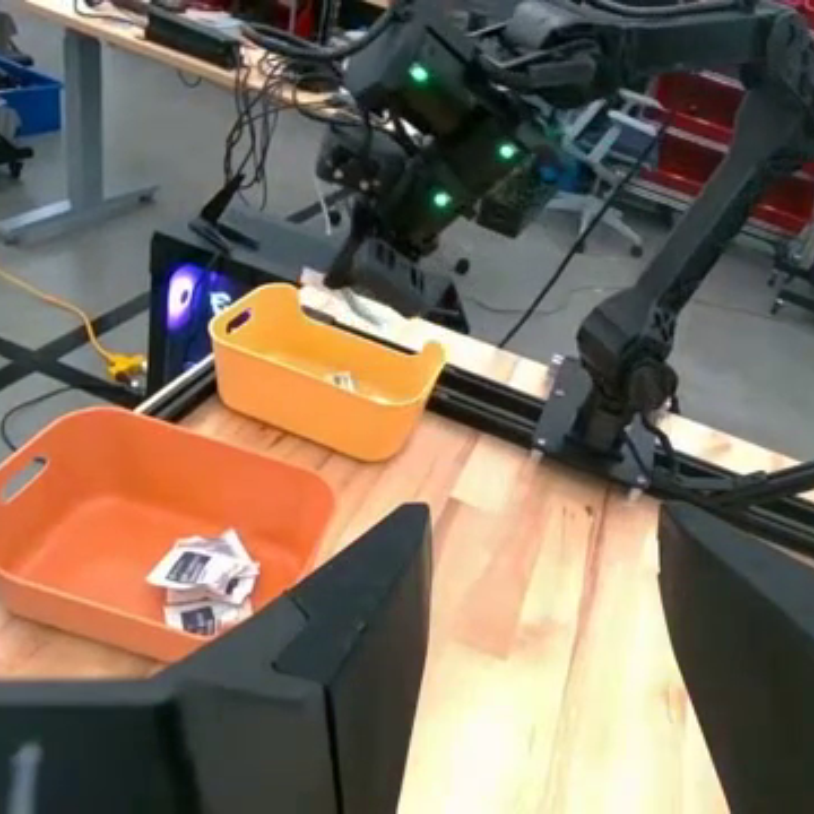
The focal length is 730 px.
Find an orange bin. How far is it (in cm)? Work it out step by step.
Location: (118, 485)
Endpoints: (102, 640), (174, 425)
Apparent span = sqrt((174 - 102)**2 + (640 - 425)**2) = 227 px
Real span ~ 15.3 cm
Distance = focal length * real span / apparent span = 730 * 15.3 / 227 = 49.2 cm
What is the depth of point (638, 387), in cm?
69.5
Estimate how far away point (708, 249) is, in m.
0.659
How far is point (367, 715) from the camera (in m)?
0.069
